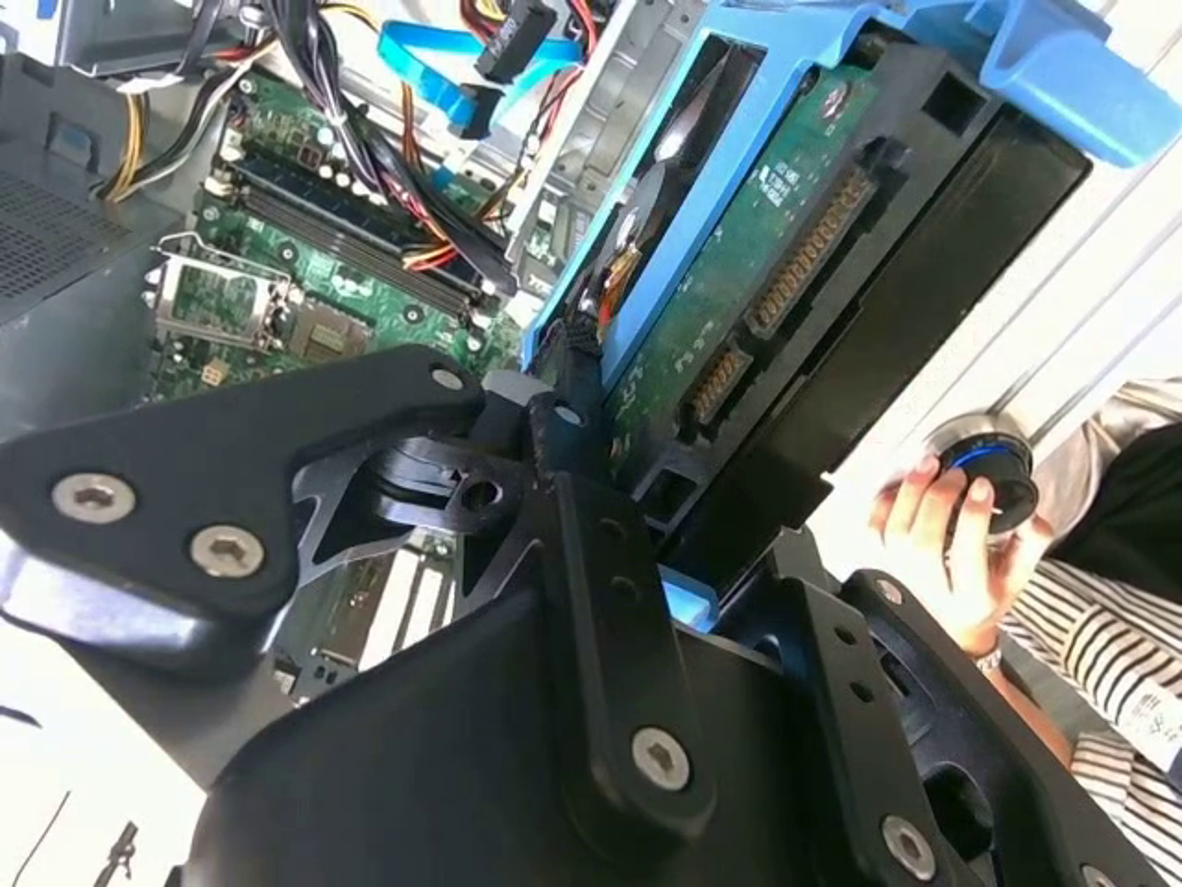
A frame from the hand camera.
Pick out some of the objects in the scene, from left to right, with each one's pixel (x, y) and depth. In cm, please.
1. green motherboard: [353, 296], 41.8 cm
2. green motherboard: [686, 350], 11.6 cm

